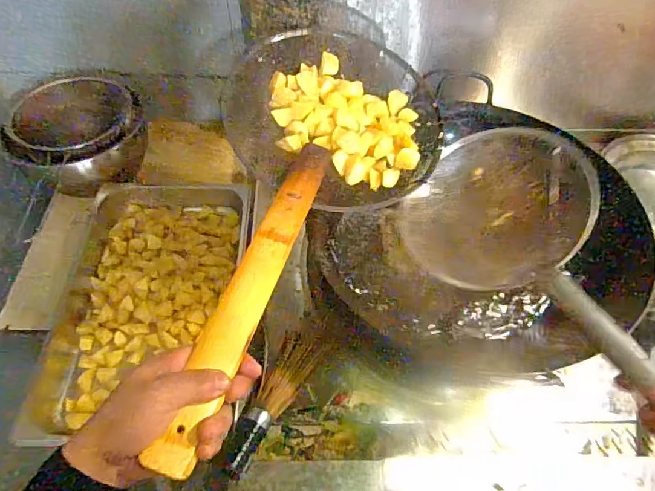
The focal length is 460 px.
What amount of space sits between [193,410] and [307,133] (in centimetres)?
38.3

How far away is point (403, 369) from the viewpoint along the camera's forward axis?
0.781 meters

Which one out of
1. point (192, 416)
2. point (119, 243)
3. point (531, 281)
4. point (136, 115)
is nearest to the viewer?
point (192, 416)

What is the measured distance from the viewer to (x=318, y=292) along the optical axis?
794mm

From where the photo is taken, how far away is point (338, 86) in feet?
2.086

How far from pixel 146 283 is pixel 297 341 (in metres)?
0.327

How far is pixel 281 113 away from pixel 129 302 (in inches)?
19.55

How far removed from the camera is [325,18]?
873 mm

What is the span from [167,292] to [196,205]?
0.848ft

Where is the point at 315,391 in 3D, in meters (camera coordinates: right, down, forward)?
(-0.020, 0.246, 0.773)

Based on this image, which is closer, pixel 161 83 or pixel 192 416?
pixel 192 416

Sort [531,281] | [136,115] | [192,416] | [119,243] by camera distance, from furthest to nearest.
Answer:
1. [136,115]
2. [119,243]
3. [531,281]
4. [192,416]

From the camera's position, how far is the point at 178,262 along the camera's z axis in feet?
2.993

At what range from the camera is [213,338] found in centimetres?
39.0

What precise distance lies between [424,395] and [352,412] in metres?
0.125

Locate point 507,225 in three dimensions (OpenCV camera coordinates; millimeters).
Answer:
(295, -32, 750)

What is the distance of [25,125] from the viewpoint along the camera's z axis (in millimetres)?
936

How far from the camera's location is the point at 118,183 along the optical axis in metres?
1.058

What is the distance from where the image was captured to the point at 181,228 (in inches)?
38.80

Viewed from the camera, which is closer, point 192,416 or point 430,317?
point 192,416

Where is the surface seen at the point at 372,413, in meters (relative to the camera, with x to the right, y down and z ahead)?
(0.076, 0.282, 0.771)

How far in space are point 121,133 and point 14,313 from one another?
445mm
